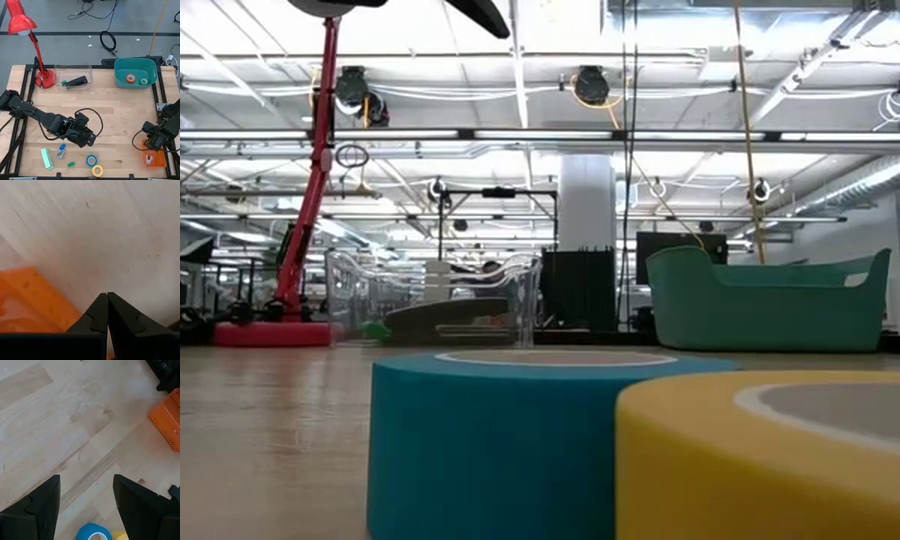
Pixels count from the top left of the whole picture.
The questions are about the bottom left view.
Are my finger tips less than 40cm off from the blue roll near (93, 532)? yes
